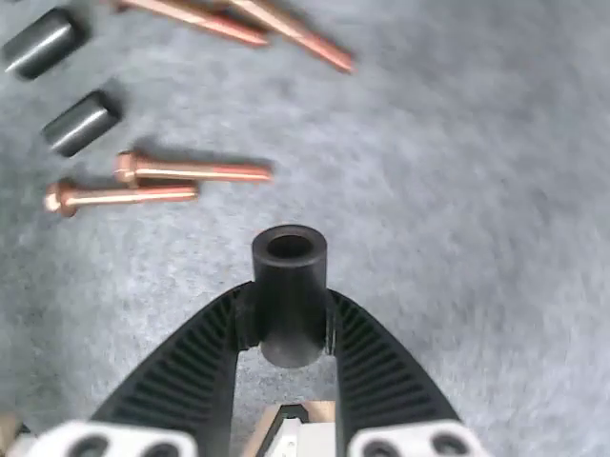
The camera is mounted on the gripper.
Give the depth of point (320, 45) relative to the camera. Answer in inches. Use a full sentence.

Measured from the camera, point (320, 45) is 7.7 in away.

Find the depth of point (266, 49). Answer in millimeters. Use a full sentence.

Along the camera's viewing axis, point (266, 49) is 205 mm out.

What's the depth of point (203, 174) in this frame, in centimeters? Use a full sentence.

The range from the camera to point (203, 174) is 21.7 cm.

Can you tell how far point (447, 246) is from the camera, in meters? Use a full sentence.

Point (447, 246) appears at a camera distance of 0.237 m.

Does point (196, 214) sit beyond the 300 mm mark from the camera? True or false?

false

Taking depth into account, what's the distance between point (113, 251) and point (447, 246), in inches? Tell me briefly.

Straight-line distance, point (113, 251) to point (447, 246): 7.3 in.

